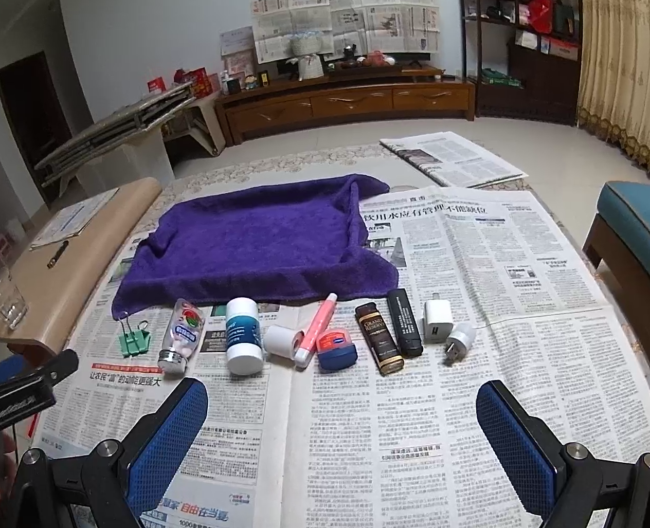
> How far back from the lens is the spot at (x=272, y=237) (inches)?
17.3 inches
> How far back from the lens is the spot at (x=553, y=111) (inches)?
72.9 inches
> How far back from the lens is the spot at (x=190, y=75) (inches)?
73.6 inches
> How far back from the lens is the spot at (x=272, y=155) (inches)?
72.5 inches
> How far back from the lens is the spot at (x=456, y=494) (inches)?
6.8 inches
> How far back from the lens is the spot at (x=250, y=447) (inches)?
9.1 inches
